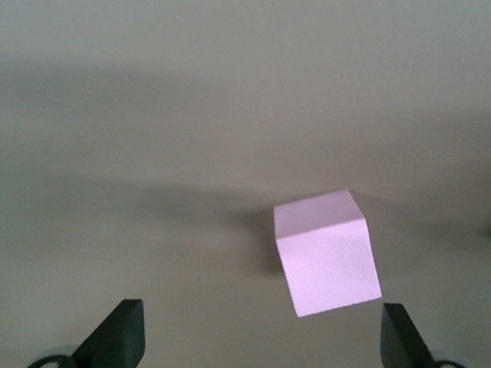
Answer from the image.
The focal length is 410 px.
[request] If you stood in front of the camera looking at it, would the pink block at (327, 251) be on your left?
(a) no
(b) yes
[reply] (b)
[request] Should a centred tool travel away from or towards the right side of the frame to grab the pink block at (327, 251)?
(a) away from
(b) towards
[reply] (b)
